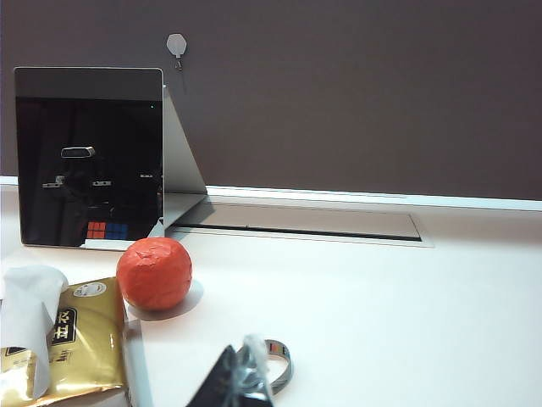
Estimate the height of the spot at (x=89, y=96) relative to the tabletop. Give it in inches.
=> 7.5 in
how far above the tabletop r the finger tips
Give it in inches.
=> 7.1 in
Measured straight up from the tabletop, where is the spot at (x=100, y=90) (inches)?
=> 7.8 in
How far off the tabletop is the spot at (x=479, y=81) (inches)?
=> 8.0 in
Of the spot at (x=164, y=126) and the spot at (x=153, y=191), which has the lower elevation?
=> The spot at (x=153, y=191)
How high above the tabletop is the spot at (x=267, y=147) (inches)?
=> 3.7 in
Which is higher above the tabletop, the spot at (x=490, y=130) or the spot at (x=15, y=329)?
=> The spot at (x=490, y=130)
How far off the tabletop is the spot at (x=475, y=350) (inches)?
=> 0.0 in
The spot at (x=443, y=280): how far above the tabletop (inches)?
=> 0.0 in
